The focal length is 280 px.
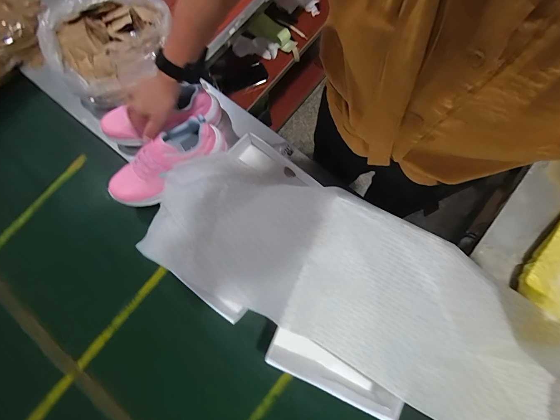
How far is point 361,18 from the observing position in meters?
0.240

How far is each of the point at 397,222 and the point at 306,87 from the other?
1213mm

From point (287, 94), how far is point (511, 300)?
4.021 feet

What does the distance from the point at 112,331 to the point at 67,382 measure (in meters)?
0.130

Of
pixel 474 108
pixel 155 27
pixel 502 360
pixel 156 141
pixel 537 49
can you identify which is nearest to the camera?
pixel 537 49

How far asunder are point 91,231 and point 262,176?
50.0 cm

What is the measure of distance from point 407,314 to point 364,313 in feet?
0.225

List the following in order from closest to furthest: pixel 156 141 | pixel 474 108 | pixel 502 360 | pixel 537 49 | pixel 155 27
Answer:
pixel 537 49 → pixel 474 108 → pixel 502 360 → pixel 156 141 → pixel 155 27

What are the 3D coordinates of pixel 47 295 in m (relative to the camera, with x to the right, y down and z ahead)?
(-0.569, 0.209, 0.711)

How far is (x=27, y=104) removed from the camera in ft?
2.683

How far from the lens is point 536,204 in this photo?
0.651 meters

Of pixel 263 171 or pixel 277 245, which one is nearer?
pixel 277 245

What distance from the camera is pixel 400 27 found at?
0.219m

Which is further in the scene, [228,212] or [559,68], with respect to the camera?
[228,212]

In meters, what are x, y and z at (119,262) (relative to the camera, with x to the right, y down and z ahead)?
(-0.441, 0.146, 0.796)

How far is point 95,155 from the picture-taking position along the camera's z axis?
0.993 meters

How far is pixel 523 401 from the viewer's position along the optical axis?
0.433 m

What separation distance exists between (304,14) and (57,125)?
3.094 ft

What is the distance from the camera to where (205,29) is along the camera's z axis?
425 mm

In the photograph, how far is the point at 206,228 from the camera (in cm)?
56.9

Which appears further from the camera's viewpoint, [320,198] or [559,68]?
[320,198]

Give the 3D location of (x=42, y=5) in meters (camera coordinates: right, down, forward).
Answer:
(-0.653, -0.564, 0.795)

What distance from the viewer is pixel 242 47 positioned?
1042 millimetres
